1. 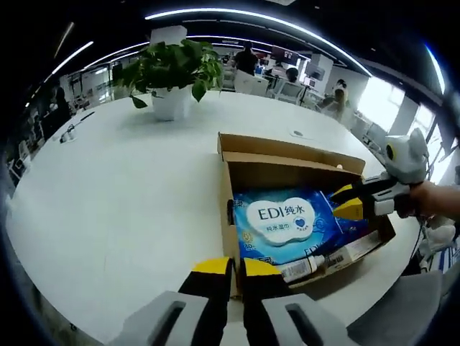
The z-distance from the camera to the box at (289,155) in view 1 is 36.3cm.
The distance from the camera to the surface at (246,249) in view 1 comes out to 16.8cm.
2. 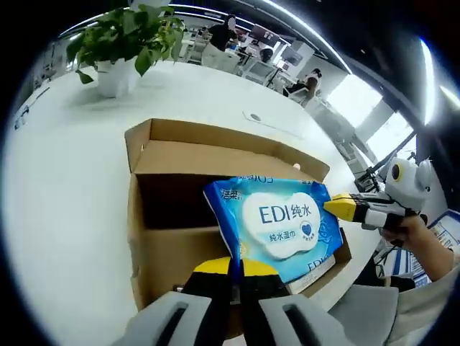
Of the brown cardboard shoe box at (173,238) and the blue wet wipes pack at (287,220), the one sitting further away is the brown cardboard shoe box.
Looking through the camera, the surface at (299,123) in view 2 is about 70.6cm away.
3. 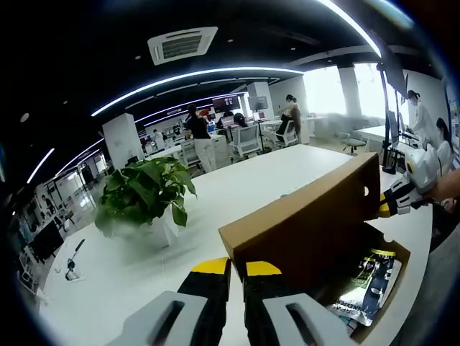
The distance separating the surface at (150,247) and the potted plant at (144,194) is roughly 26.7cm.
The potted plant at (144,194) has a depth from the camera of 31.0cm.
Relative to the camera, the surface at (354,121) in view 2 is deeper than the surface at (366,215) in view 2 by 296.7cm.
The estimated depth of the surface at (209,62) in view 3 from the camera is 285.1cm.
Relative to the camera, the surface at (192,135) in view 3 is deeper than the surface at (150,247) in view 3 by 205.4cm.
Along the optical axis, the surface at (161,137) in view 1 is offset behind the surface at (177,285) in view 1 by 21.8cm.
